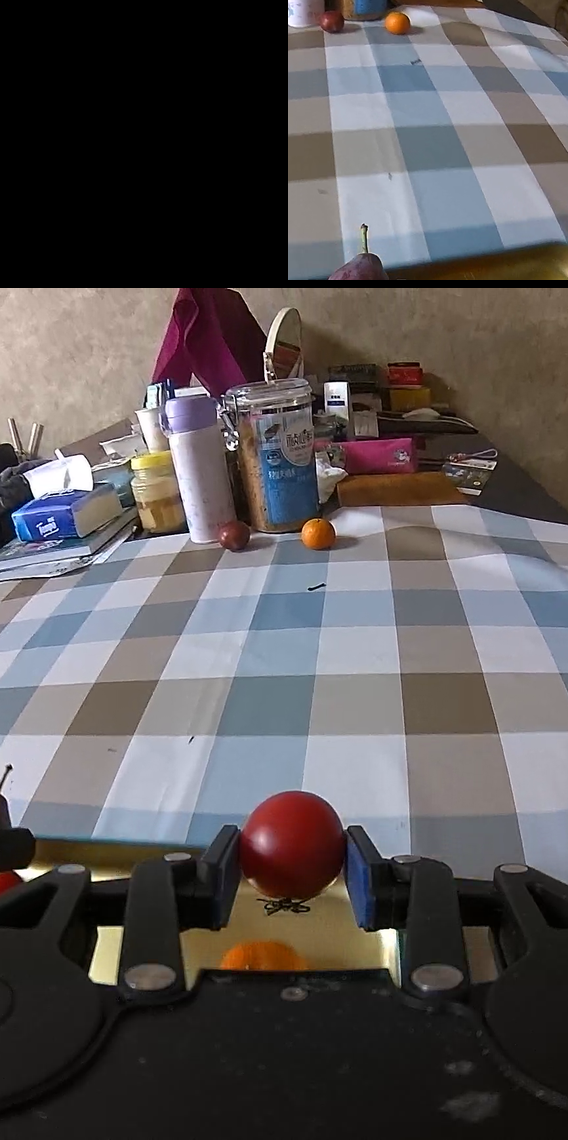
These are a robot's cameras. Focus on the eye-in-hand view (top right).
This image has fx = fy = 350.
(1) Estimate the distance that separates the dark plum at 332,21 and the tangerine at 397,23. In centimeters, please. A rough figure will do. Spell it out.
Solution: Ten centimetres
(2) Of the tangerine at 397,23 and the spot at 328,124, which one is farther from the camera?
Solution: The tangerine at 397,23
(3) How far away from the viewer does the dark plum at 332,21 sit, in centimeters? A rough figure will do. Spell it out.
Solution: Fifty centimetres
(4) Camera-wise, the spot at 417,270 or the spot at 339,47, which is closer?
Solution: The spot at 417,270
(5) Tell me which of the spot at 359,66 and the spot at 491,194 is more distant from the lens.
Solution: The spot at 359,66
(6) is the spot at 543,202 more distant from the lens than the spot at 308,24
Solution: No
